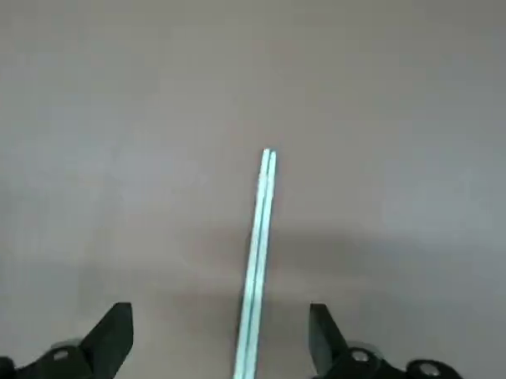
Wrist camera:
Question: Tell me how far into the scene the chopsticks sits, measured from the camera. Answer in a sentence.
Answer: The distance from the camera to the chopsticks is 0.255 meters.

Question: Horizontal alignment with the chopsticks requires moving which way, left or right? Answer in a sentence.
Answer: In this image, the chopsticks sits on the gripper's right.

